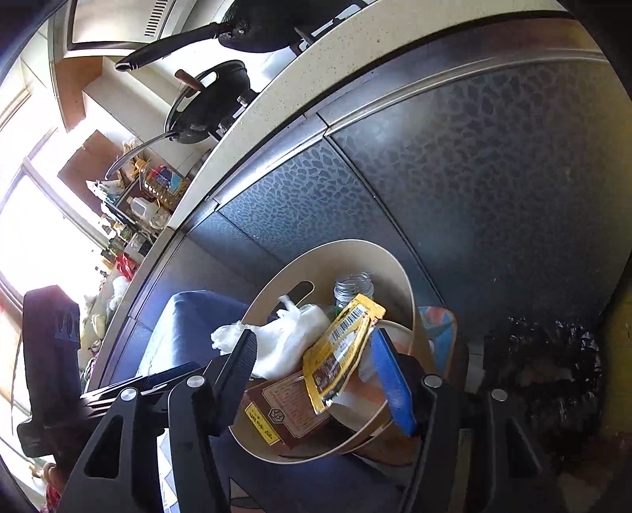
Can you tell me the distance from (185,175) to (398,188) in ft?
3.416

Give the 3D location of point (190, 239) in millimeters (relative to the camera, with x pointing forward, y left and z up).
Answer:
(822, 456, 122)

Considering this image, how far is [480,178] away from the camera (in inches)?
7.45

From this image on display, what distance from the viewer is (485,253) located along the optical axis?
262 millimetres

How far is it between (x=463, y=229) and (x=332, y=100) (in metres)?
0.213

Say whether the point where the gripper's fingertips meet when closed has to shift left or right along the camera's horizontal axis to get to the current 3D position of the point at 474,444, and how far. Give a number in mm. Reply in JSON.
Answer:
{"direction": "right", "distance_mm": 54}

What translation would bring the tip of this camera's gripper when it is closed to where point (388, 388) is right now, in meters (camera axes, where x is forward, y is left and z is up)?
(-0.039, -0.031, -0.012)

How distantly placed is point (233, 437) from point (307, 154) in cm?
32.4

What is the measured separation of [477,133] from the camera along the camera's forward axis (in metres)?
0.153

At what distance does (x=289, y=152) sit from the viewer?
290 mm

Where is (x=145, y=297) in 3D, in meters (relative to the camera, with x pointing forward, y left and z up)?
(0.709, 0.591, -0.090)

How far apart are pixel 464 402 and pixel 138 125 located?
1.407 metres

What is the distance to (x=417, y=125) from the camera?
182 millimetres

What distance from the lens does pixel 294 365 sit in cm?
18.1

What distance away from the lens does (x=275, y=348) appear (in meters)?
0.185

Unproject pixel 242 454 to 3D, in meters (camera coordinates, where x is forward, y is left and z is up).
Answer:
(0.164, 0.062, -0.161)

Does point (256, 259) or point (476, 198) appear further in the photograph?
point (256, 259)

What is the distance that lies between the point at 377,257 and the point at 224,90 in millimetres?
591

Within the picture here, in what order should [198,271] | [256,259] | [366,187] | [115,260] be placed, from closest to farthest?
[366,187] → [256,259] → [198,271] → [115,260]

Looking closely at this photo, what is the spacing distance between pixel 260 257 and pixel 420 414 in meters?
0.627

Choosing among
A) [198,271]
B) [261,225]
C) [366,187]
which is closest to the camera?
[366,187]

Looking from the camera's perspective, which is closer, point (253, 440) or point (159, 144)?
point (253, 440)

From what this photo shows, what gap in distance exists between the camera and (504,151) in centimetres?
14.9

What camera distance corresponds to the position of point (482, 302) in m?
0.343

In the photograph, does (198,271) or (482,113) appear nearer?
(482,113)

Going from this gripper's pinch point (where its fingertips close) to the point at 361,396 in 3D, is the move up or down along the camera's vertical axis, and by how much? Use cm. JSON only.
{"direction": "down", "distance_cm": 4.4}

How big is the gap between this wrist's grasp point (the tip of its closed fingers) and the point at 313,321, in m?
0.056
